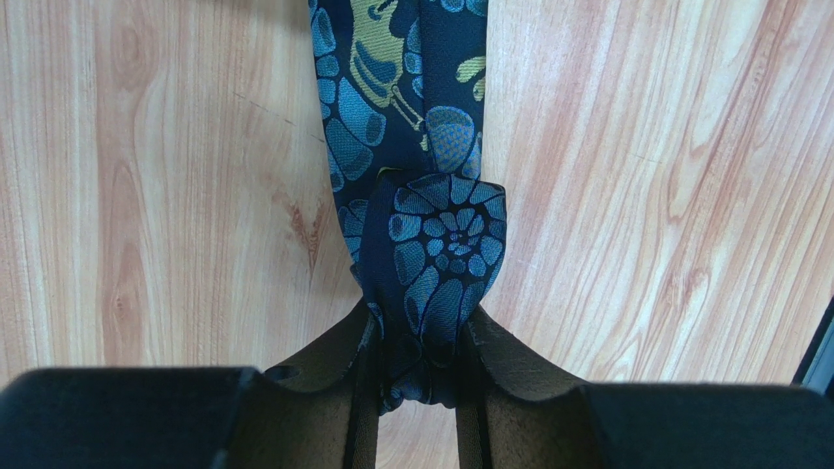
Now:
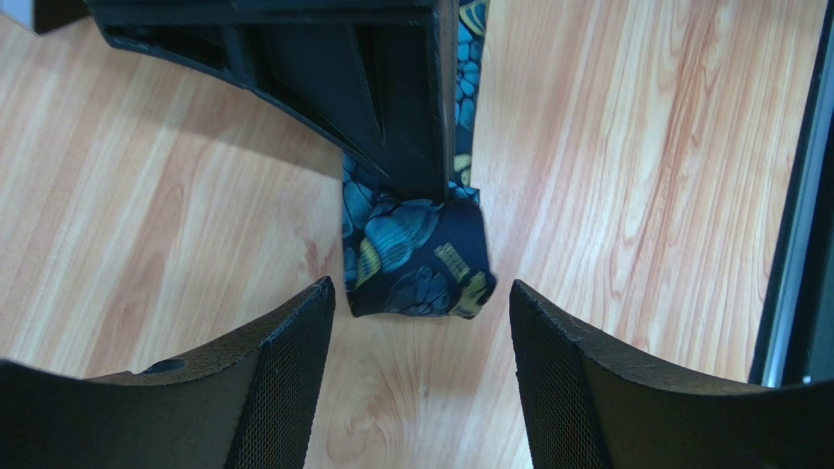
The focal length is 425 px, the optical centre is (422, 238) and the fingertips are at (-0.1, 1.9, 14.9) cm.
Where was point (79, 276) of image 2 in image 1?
[59, 278]
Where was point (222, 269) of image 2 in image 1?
[202, 251]
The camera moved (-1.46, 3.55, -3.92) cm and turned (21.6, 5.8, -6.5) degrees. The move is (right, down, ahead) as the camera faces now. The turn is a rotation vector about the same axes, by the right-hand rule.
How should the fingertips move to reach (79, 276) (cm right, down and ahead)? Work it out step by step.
In image 1: (59, 278)
Lens distortion: small
Without the rotation = (59, 278) rotated by (-21.6, -5.8, 6.5) degrees = (-80, 412)
Shift in x = -80 - 79 = -159 px
Pixels from centre = -80 - 422 = -502 px
Depth = (focal length * move right - pixels from centre * move ahead) / shift = (425 * (-1.46) - (-502) * (-3.92)) / (-159) = (-620.5 - 1967.84) / (-159) = -2588.34 / (-159) = 16.3 cm
Right of the camera: about -13.4 cm
Down from the camera: about 1.5 cm
From the fingertips = (right, down, depth) - fingertips = (-13.4, 1.5, 16.3) - (-0.1, 1.9, 14.9) = (-13.3, -0.4, 1.4) cm
Between the fingers? no
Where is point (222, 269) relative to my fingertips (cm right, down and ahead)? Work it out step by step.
In image 1: (202, 251)
Lens distortion: small
Without the rotation = (202, 251) rotated by (-21.6, -5.8, 6.5) degrees = (113, 395)
Shift in y = 395 - 269 = 126 px
Pixels from centre = 395 - 238 = 157 px
Depth = (focal length * move down - pixels from centre * move ahead) / shift = (425 * 3.55 - 157 * (-3.92)) / 126 = (1508.75 - (-615.44)) / 126 = 2124.19 / 126 = 16.9 cm
Right of the camera = (x - centre x) * depth / focal length = (222 - 422) * 16.9 / 425 = -8.0 cm
Down from the camera = (y - centre y) * depth / focal length = (269 - 238) * 16.9 / 425 = 1.2 cm
From the fingertips = (right, down, depth) - fingertips = (-8.0, 1.2, 16.9) - (-0.1, 1.9, 14.9) = (-7.9, -0.7, 2.0) cm
Between the fingers? no
